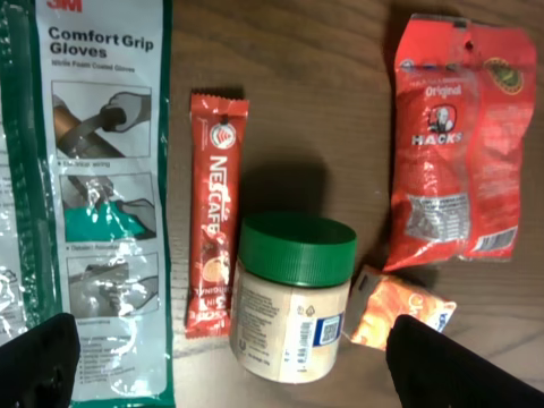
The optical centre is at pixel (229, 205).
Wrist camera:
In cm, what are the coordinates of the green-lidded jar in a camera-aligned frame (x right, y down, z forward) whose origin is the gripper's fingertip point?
(3.4, -0.9, 8.8)
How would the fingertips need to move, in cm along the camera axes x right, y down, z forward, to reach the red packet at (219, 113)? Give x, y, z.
(-0.5, -8.5, 11.5)
